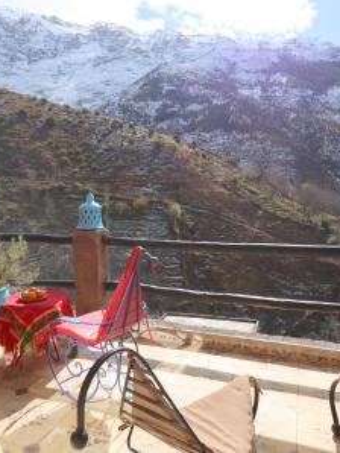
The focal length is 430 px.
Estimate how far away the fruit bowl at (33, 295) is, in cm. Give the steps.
Edge pixels: (20, 295), (47, 293)
Real size ≈ 22.0 cm
Size in pixels = √((47 - 20)² + (295 - 293)²) = 27 px
Distance from the camera = focal length · real size / size in pixels = 430 · 22.0 / 27 = 350.4 cm
